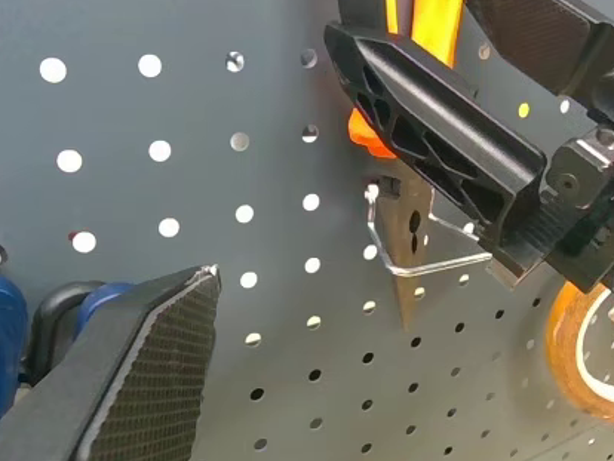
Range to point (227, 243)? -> About 0.185 m from the camera.
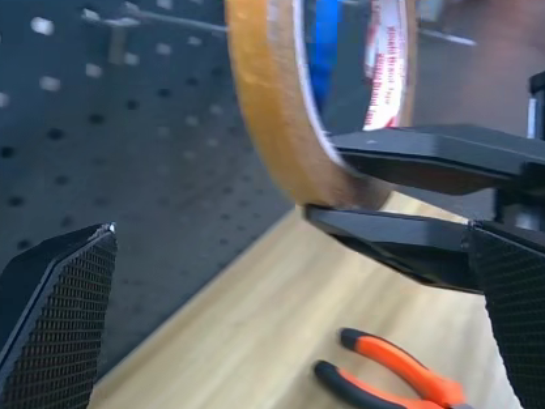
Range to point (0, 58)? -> About 0.176 m from the camera.
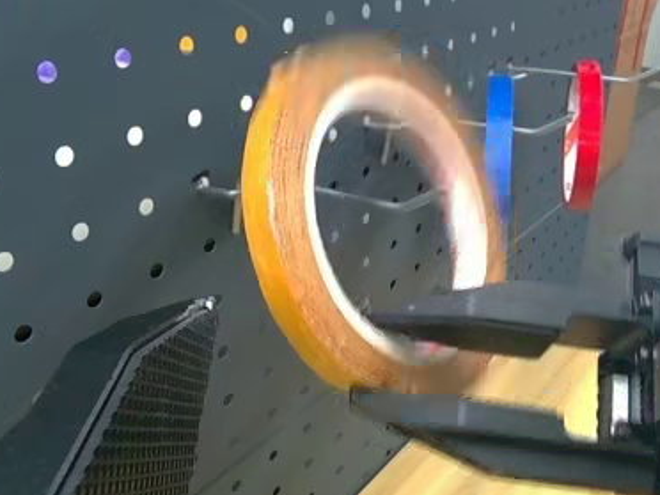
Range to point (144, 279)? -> About 0.255 m from the camera.
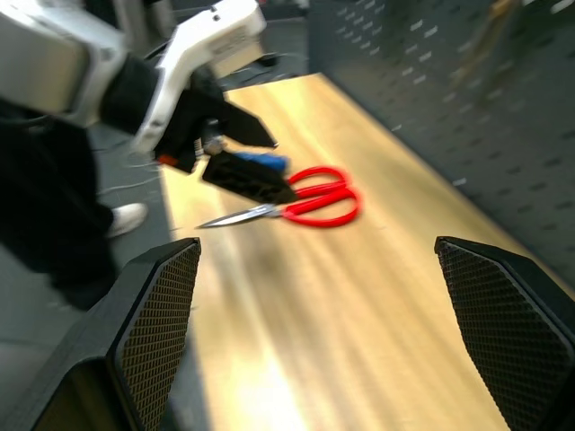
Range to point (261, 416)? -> About 0.232 m from the camera.
